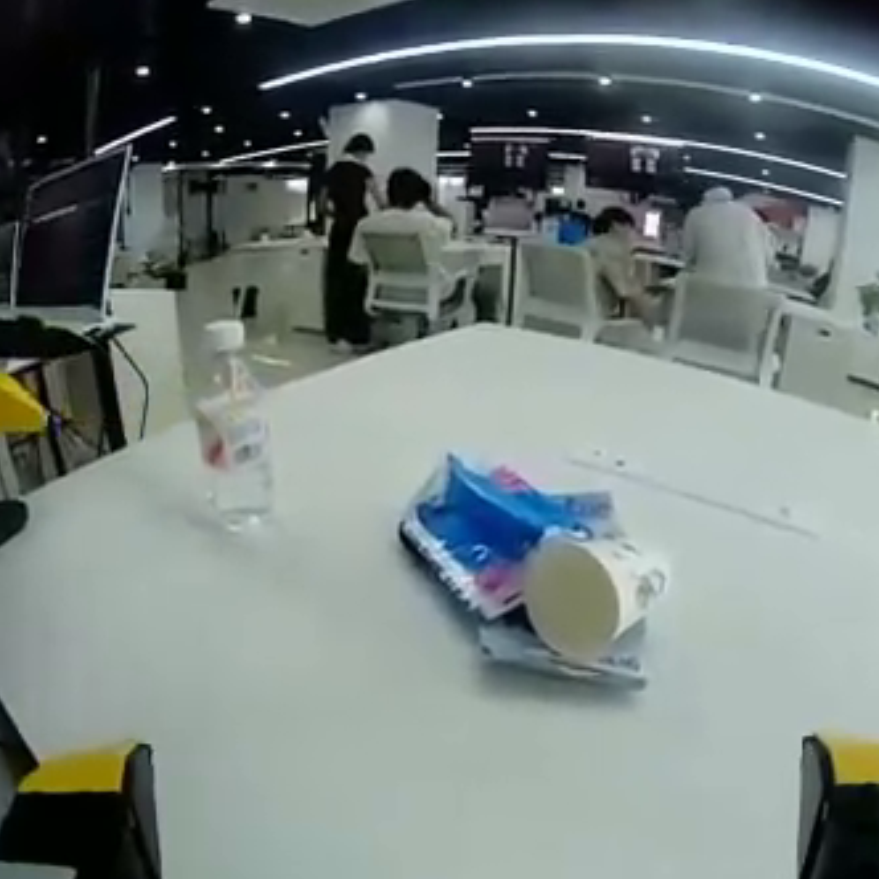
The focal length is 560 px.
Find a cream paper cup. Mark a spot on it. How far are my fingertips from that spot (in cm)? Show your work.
Where the fingertips would meet: pixel (519, 738), depth ≈ 12.8 cm
Cream paper cup: pixel (589, 589), depth ≈ 31.5 cm
Ahead = object depth − fingertip depth = 31.5 − 12.8 = 18.7 cm
Right of the fingertips ≈ 5.5 cm
Down from the fingertips ≈ -1.0 cm
Total distance = √(ahead² + right² + down²) = √(18.7² + 5.5² + (-1.0)²) = 19.5 cm
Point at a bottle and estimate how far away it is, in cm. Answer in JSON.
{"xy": [231, 416], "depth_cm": 40.8}
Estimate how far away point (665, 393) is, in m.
0.897
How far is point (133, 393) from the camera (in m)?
1.799
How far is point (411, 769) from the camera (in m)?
0.276
